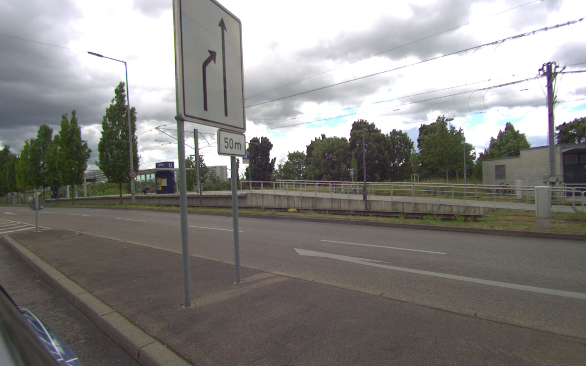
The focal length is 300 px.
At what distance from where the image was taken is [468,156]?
3413cm

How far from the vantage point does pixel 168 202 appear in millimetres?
31196

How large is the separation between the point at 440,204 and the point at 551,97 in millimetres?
11112

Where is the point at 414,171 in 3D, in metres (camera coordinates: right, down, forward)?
(14.64, -1.18, 35.25)

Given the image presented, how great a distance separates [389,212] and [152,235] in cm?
1139

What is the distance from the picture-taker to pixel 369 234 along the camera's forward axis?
29.1ft

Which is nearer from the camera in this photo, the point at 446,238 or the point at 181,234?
the point at 446,238

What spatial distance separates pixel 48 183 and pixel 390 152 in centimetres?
4375

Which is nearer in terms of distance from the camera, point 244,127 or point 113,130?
point 244,127

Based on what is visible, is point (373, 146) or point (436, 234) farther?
point (373, 146)

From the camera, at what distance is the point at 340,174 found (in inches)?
1782

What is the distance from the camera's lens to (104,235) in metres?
9.90

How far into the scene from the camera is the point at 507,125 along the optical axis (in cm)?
4107

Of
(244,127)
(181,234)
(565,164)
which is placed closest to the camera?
(244,127)

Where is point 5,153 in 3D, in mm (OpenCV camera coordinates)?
(-53223, -5171, 57284)

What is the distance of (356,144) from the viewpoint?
4404 centimetres

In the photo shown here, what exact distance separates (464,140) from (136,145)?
31.1m

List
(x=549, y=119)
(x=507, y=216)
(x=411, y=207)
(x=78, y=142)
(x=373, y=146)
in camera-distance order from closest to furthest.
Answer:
(x=507, y=216) < (x=411, y=207) < (x=549, y=119) < (x=78, y=142) < (x=373, y=146)

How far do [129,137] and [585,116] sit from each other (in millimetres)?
55525

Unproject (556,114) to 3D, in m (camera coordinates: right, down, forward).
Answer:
(16.56, -4.06, 18.84)

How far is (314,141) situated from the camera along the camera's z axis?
5106 cm

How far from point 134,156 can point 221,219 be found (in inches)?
641

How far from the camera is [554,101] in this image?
58.3ft
